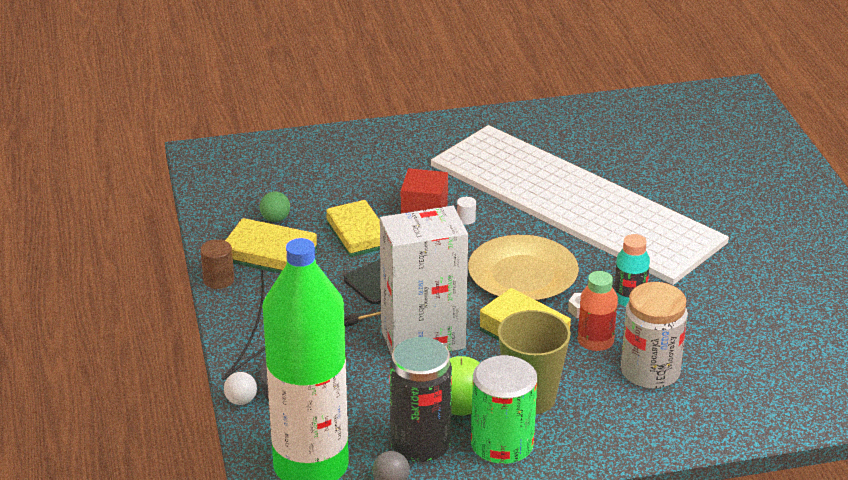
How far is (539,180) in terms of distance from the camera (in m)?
2.418

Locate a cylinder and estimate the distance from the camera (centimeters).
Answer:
(466, 210), 234.4 centimeters

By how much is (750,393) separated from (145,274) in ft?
6.153

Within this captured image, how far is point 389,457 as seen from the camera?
1.908m

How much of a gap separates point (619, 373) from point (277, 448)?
45.4 centimetres

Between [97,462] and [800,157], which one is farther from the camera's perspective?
[97,462]

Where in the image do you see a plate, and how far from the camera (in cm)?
[523, 266], 227.1 cm

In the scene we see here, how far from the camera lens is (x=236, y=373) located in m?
2.035

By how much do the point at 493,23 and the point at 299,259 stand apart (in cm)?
288.5

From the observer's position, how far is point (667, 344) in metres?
2.026

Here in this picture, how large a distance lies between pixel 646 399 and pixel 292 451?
451mm

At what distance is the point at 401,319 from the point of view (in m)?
2.078

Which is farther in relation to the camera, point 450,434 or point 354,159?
point 354,159

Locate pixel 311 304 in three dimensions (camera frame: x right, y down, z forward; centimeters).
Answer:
(-12.0, 6.9, 179.1)

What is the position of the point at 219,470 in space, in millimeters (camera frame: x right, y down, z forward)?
(-383, 432, 3147)

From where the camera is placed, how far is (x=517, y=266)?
227.1 centimetres

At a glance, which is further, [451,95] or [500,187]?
[451,95]

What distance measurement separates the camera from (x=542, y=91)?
428.1 cm

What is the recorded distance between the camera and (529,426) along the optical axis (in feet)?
6.367
